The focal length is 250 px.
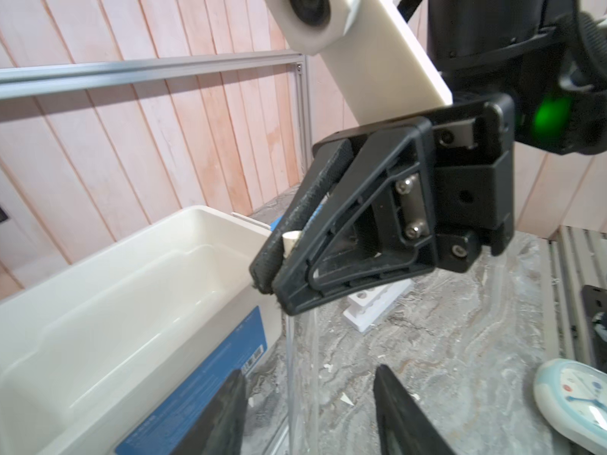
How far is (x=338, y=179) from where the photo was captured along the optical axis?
128 mm

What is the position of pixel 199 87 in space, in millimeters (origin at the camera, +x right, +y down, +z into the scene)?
(-234, -296, 591)

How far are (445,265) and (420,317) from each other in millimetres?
365

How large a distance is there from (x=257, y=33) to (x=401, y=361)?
2.536 feet

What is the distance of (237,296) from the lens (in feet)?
0.912

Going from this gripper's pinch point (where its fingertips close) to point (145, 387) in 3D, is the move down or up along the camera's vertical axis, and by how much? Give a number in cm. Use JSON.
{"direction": "down", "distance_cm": 8.0}

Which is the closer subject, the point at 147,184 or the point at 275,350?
the point at 275,350

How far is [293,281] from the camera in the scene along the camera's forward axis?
9.6 centimetres

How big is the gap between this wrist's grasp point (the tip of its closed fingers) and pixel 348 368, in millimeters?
324

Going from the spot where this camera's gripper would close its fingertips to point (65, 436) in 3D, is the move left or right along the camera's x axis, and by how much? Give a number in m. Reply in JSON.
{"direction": "left", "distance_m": 0.172}

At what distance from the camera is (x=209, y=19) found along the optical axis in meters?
0.577

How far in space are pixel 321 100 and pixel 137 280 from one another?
0.703 metres

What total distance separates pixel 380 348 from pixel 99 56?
25.47 inches

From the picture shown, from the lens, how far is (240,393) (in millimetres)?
83

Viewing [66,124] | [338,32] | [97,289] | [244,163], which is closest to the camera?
[338,32]

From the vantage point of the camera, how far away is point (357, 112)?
14.5 cm

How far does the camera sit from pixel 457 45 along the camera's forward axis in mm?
145

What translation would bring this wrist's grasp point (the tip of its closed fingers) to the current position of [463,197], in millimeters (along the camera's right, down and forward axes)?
(69, -65, 18)

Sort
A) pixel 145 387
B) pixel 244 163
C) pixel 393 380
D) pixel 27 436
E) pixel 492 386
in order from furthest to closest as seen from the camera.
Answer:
1. pixel 244 163
2. pixel 492 386
3. pixel 27 436
4. pixel 145 387
5. pixel 393 380

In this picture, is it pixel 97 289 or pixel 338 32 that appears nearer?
pixel 338 32

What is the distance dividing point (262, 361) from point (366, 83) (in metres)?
0.389

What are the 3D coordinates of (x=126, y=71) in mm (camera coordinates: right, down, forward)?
(-296, -243, 439)

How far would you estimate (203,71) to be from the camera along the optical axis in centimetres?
54.1

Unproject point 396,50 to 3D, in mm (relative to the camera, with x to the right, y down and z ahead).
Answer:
(38, -67, 105)

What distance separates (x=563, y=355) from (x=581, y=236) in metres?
0.359

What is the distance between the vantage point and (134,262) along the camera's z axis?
1.315ft
